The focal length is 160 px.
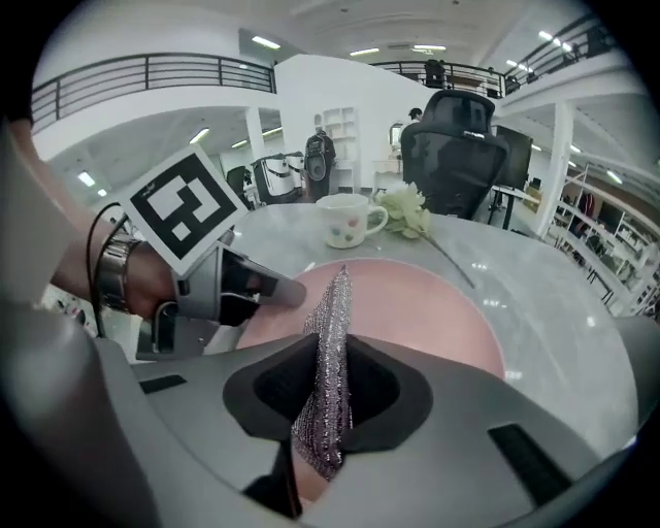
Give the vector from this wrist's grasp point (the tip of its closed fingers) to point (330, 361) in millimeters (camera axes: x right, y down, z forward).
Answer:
(6, 10, -21)

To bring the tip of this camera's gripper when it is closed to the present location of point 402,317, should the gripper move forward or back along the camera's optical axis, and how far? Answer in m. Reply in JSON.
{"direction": "forward", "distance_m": 0.065}

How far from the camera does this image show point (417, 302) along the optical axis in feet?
0.589

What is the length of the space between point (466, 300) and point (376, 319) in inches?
4.20

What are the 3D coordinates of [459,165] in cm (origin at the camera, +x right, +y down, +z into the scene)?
(52.2, -38.4, 47.8)

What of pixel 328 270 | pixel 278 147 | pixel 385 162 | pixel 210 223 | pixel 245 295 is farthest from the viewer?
pixel 278 147

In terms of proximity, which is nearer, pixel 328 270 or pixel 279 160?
pixel 328 270

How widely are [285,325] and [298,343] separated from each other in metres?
0.103

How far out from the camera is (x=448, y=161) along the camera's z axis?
480mm

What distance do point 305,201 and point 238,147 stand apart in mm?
2865

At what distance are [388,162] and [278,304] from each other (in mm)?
3428

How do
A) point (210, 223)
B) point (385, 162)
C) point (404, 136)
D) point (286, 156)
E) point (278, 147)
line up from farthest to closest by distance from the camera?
point (278, 147) → point (286, 156) → point (385, 162) → point (404, 136) → point (210, 223)

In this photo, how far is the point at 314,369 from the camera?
8.7 centimetres

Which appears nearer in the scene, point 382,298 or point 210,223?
point 210,223

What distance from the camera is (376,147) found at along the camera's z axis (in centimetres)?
275.6

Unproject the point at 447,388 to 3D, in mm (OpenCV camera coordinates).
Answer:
(45, 51, 42)

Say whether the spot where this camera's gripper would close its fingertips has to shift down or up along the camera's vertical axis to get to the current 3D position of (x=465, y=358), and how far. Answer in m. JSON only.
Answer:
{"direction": "down", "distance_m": 0.045}

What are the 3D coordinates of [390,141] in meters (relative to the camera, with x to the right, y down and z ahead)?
(1.175, -2.355, 2.603)

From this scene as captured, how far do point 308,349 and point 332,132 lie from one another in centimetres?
392.5

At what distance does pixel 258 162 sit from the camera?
2.891 m

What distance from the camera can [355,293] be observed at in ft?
0.676

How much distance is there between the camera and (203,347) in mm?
104

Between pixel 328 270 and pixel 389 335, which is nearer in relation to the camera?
pixel 389 335

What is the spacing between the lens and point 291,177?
3.316m

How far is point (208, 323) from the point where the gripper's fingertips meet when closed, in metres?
0.098

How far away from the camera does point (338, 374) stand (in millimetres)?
81

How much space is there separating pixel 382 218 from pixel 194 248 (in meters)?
0.313
